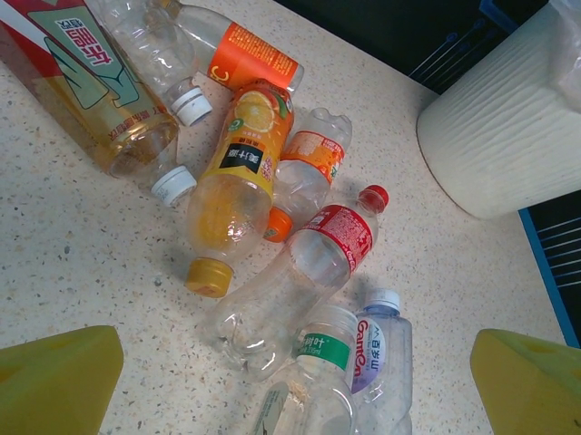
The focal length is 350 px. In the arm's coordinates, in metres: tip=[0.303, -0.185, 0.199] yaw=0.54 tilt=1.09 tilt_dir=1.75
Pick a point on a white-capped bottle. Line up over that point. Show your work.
White-capped bottle: pixel (387, 362)
Spot straight below the gripper: (136, 383)
Gap right in the picture ≈ 0.178 m
Gap up in the picture ≈ 0.021 m
Picture right, in the arm's axes = (cos(yaw), sin(yaw)) = (cos(0.54), sin(0.54)) = (0.858, 0.514)
Picture up, in the arm's axes = (-sin(yaw), cos(yaw)) = (-0.514, 0.858)
Move = gap right * picture right + gap up * picture up = 0.178 * (0.858, 0.514) + 0.021 * (-0.514, 0.858) = (0.142, 0.110) m
New position = tip + move = (0.303, -0.185) + (0.142, 0.110) = (0.445, -0.075) m
Length of the move = sqrt(0.142^2 + 0.110^2) = 0.180 m
Lined up before the move (within 0.02 m)? 0.180 >= 0.02, so no
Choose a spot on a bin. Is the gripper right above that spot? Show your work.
Bin: pixel (508, 127)
Spot straight below the gripper: (136, 383)
Gap right in the picture ≈ 0.340 m
Gap up in the picture ≈ 0.292 m
Picture right, in the arm's axes = (cos(yaw), sin(yaw)) = (cos(0.54), sin(0.54)) = (0.858, 0.514)
Picture up, in the arm's axes = (-sin(yaw), cos(yaw)) = (-0.514, 0.858)
Move = gap right * picture right + gap up * picture up = 0.340 * (0.858, 0.514) + 0.292 * (-0.514, 0.858) = (0.142, 0.425) m
New position = tip + move = (0.303, -0.185) + (0.142, 0.425) = (0.445, 0.240) m
Length of the move = sqrt(0.142^2 + 0.425^2) = 0.448 m
Lined up (within 0.02 m)? 0.448 >= 0.02, so no
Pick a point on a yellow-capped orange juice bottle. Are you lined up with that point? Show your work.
Yellow-capped orange juice bottle: pixel (238, 190)
Spot straight below the gripper: (136, 383)
Gap right in the picture ≈ 0.032 m
Gap up in the picture ≈ 0.128 m
Picture right, in the arm's axes = (cos(yaw), sin(yaw)) = (cos(0.54), sin(0.54)) = (0.858, 0.514)
Picture up, in the arm's axes = (-sin(yaw), cos(yaw)) = (-0.514, 0.858)
Move = gap right * picture right + gap up * picture up = 0.032 * (0.858, 0.514) + 0.128 * (-0.514, 0.858) = (-0.038, 0.126) m
New position = tip + move = (0.303, -0.185) + (-0.038, 0.126) = (0.265, -0.059) m
Length of the move = sqrt((-0.038)^2 + 0.126^2) = 0.132 m
Lined up (within 0.02 m)? 0.132 >= 0.02, so no
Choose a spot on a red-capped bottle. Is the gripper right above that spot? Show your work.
Red-capped bottle: pixel (318, 263)
Spot straight below the gripper: (136, 383)
Gap right in the picture ≈ 0.105 m
Gap up in the picture ≈ 0.088 m
Picture right, in the arm's axes = (cos(yaw), sin(yaw)) = (cos(0.54), sin(0.54)) = (0.858, 0.514)
Picture up, in the arm's axes = (-sin(yaw), cos(yaw)) = (-0.514, 0.858)
Move = gap right * picture right + gap up * picture up = 0.105 * (0.858, 0.514) + 0.088 * (-0.514, 0.858) = (0.045, 0.129) m
New position = tip + move = (0.303, -0.185) + (0.045, 0.129) = (0.348, -0.056) m
Length of the move = sqrt(0.045^2 + 0.129^2) = 0.137 m
Lined up (within 0.02 m)? 0.137 >= 0.02, so no
